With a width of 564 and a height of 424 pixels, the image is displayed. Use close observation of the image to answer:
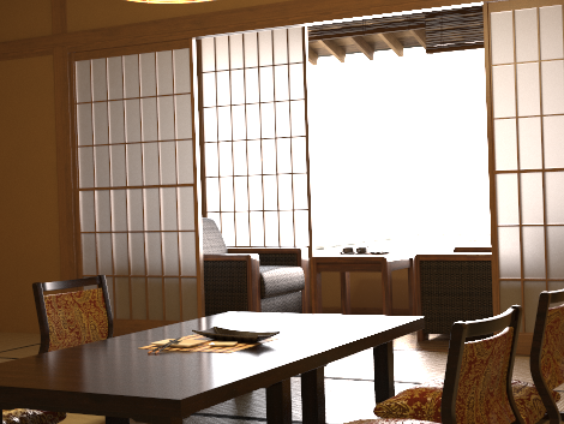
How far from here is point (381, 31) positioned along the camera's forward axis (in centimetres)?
804

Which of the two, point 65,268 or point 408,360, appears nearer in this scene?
point 408,360

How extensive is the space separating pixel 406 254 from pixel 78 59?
2.58 metres

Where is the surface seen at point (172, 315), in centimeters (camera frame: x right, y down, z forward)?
(-102, 95, 982)

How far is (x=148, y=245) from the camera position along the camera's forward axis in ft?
32.6

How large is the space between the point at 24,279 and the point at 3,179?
2.40 feet

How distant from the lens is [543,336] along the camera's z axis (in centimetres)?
378

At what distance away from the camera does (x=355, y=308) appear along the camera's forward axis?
8.13 metres

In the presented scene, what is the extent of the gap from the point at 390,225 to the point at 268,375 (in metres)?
11.2

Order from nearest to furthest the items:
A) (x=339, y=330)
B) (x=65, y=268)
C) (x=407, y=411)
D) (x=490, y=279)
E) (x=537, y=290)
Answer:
(x=407, y=411) < (x=339, y=330) < (x=490, y=279) < (x=65, y=268) < (x=537, y=290)

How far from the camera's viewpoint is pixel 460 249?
7136 mm

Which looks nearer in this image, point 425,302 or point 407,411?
point 407,411

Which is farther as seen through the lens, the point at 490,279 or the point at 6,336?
the point at 6,336

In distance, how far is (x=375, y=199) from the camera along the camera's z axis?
1460cm

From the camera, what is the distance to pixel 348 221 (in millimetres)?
14791

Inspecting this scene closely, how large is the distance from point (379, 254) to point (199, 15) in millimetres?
1951

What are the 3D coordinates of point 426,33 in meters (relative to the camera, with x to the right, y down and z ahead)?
(1.06, -1.32, 7.87)

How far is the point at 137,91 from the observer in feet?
35.5

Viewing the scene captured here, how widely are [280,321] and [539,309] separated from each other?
4.36 ft

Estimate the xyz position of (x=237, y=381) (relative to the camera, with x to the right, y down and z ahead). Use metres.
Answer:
(-0.14, 0.52, 3.25)

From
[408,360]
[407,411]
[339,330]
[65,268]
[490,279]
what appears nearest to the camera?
[407,411]

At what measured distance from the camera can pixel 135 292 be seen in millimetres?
10147

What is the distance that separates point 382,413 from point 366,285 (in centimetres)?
409
